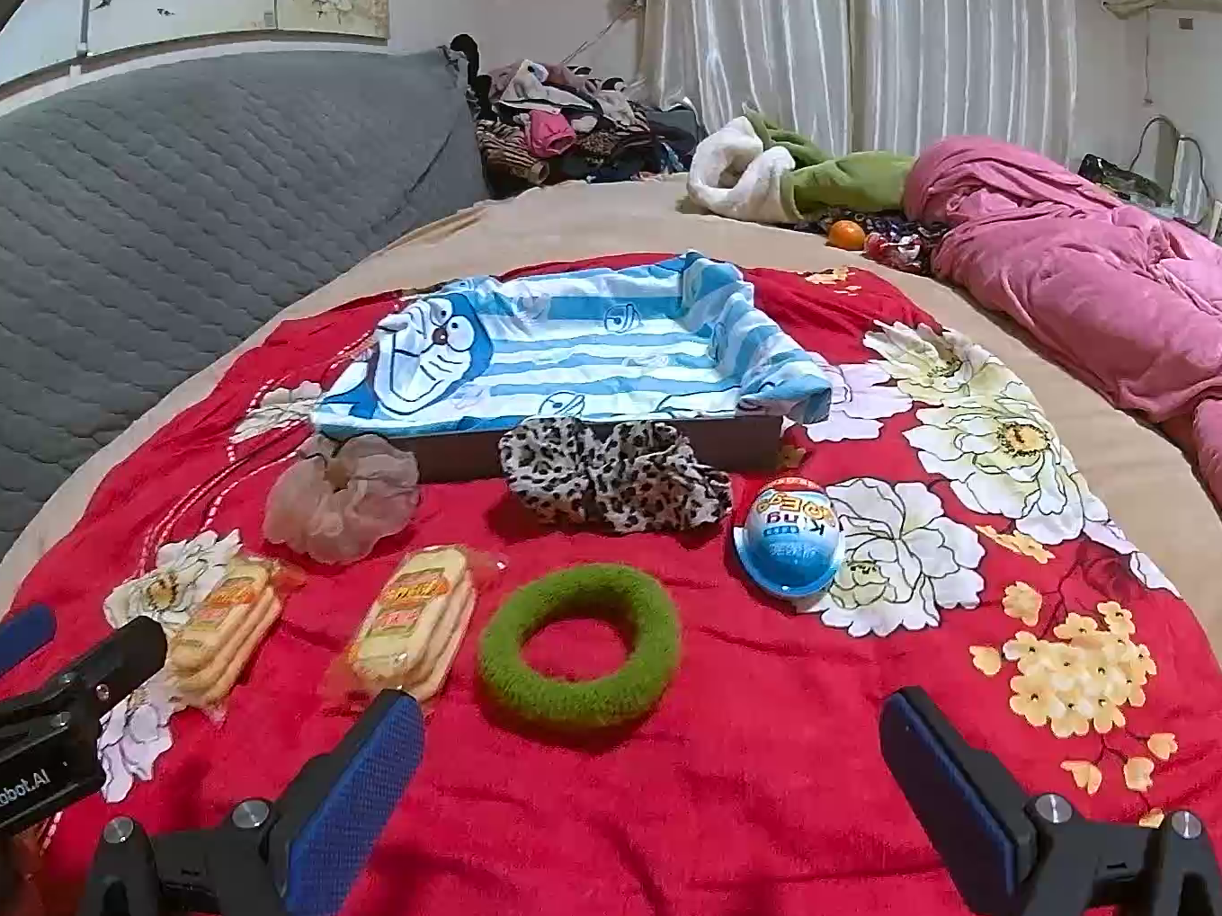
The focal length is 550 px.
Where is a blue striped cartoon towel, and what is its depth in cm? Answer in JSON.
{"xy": [563, 355], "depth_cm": 44.4}
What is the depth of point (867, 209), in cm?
79.9
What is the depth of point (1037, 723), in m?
0.175
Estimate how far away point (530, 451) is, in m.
0.278
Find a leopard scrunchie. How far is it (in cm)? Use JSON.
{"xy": [612, 476], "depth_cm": 26.7}
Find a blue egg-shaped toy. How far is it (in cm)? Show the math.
Position in the image: (788, 539)
Edges: (748, 510), (838, 571)
Span in the image = √((838 − 748)² + (571 − 510)²) = 109 px
Real span ≈ 5.0 cm
Depth = focal length × real span / span in the image = 550 × 5.0 / 109 = 25.2 cm
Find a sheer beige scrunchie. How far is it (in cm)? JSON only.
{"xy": [343, 494], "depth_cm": 26.7}
